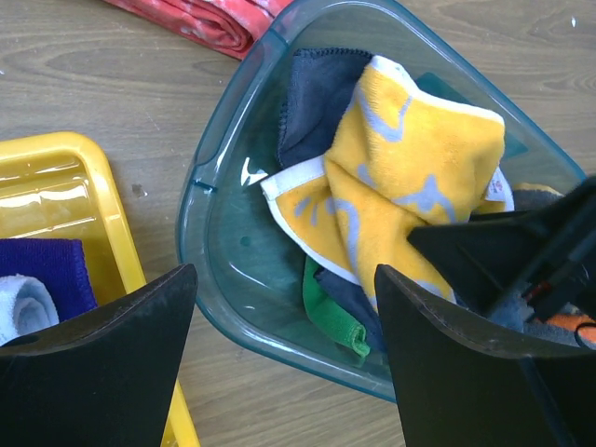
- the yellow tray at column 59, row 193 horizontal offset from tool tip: 15.6 centimetres left
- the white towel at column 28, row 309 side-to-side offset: 13.0 centimetres left
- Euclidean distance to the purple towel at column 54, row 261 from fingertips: 13.6 centimetres
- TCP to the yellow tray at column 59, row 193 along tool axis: 9.2 centimetres
